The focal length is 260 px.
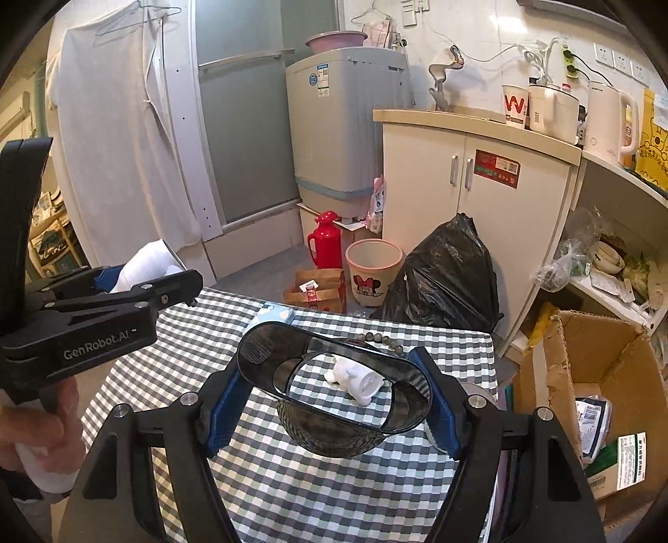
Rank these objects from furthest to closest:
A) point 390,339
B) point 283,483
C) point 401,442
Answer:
point 390,339
point 401,442
point 283,483

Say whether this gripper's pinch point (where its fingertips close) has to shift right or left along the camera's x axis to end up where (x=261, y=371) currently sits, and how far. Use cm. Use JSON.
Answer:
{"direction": "left", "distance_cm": 3.1}

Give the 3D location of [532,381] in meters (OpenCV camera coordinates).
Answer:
(0.250, 0.126, 0.235)

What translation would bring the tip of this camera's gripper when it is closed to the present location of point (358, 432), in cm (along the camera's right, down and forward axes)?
(1.0, 2.9, -3.3)

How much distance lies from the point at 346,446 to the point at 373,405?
20.0cm

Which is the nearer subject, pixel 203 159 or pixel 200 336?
pixel 200 336

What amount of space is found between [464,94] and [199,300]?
128.9 centimetres

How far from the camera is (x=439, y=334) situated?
346 millimetres

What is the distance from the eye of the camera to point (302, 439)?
104mm

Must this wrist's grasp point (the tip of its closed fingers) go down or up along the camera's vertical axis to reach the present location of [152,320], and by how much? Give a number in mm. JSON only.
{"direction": "up", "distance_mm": 18}

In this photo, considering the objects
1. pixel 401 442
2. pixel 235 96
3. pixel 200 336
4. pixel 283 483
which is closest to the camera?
pixel 283 483

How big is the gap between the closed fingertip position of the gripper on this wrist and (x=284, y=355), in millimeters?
28

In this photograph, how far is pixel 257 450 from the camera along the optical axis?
0.24 m

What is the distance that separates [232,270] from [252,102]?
942mm

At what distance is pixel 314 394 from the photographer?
298 mm

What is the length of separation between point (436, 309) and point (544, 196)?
48.5 centimetres

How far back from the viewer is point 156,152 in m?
0.82

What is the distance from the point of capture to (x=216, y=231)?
126.2 centimetres

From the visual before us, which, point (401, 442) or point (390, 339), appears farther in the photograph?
point (390, 339)

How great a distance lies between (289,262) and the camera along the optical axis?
1.48 metres

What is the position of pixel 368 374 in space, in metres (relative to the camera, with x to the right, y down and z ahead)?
(0.038, 0.102, 0.267)

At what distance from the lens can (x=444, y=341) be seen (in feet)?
1.11

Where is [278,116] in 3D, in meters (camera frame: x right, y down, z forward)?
(-0.290, -0.863, 1.141)

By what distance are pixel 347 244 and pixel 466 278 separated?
2.022 ft

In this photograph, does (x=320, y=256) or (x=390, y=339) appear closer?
(x=390, y=339)

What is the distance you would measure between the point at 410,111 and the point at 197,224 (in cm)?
106.5

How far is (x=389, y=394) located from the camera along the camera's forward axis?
0.956 feet
